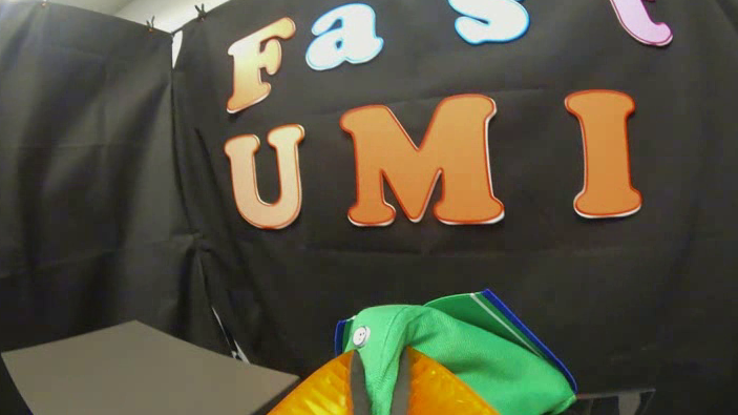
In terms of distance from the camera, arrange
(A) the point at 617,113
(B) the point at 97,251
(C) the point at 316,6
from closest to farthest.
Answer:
(A) the point at 617,113 → (B) the point at 97,251 → (C) the point at 316,6

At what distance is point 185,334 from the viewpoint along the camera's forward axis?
97.6 centimetres

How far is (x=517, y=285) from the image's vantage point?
70.4cm

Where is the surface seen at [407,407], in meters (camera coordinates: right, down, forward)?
(0.012, 0.075, 0.092)

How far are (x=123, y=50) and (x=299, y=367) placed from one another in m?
1.43

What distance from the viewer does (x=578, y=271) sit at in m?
0.64

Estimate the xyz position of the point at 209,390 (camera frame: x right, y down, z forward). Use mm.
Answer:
(-199, 258, 323)

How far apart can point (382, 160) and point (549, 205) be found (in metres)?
0.41

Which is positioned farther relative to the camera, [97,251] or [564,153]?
[97,251]

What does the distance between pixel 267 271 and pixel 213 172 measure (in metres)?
0.43

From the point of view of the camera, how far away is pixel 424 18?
76.2 cm

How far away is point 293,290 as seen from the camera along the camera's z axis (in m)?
0.97

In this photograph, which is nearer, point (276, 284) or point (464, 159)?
point (464, 159)

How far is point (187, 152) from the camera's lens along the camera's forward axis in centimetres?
109.8

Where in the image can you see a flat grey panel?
(139, 410)

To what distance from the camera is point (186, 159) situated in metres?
1.10

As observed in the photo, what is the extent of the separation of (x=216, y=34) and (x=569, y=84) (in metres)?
1.22

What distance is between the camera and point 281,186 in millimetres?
945

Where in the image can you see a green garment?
[469, 352]
